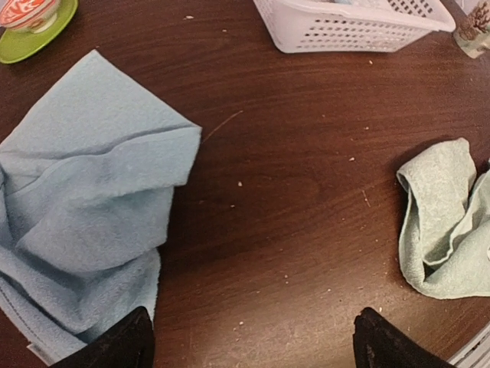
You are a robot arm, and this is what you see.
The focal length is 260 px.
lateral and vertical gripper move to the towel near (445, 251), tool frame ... 215 mm right, then 68 mm down.
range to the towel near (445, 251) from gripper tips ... 255 mm.
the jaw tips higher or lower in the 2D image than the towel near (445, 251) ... Lower.
